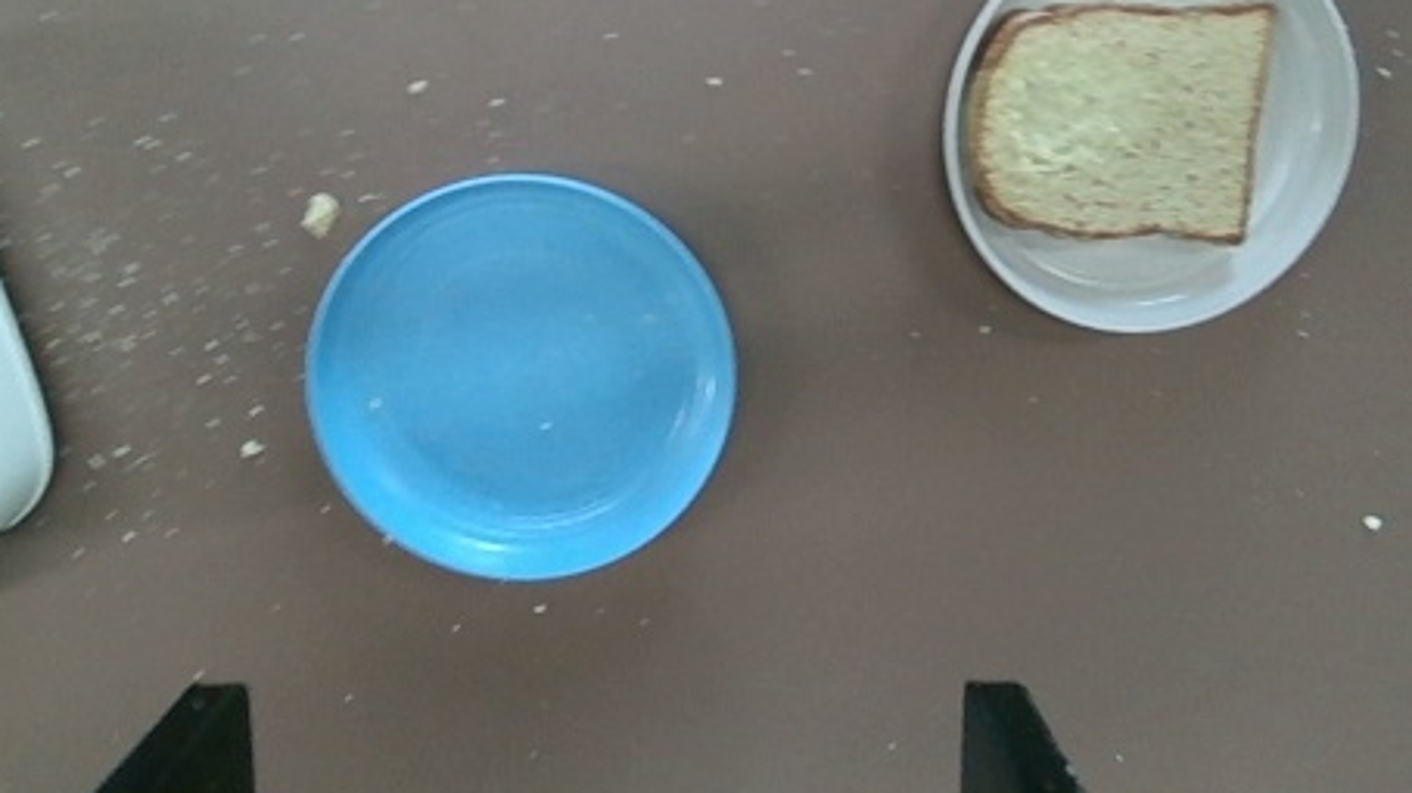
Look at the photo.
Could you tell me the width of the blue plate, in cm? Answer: 19.8 centimetres
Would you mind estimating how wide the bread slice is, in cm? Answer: 13.7 centimetres
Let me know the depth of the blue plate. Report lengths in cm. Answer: 57.8 centimetres
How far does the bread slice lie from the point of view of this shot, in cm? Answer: 55.5 centimetres
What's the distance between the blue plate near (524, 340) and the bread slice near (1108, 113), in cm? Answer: 29.4 centimetres
